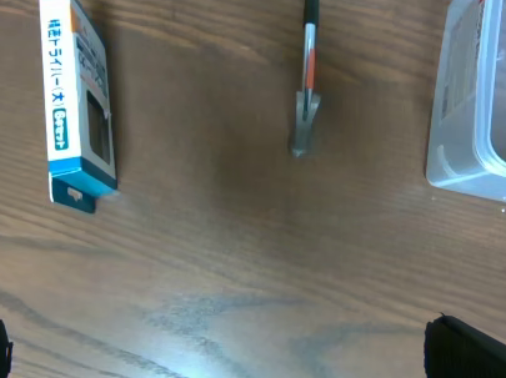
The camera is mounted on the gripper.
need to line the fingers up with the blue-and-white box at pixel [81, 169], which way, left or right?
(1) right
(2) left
2
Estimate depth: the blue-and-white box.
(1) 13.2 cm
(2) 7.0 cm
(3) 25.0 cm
3
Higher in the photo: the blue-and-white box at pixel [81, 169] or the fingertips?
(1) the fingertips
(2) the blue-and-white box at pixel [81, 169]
2
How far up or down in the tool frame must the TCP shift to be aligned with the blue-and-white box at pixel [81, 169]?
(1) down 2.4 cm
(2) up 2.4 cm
1
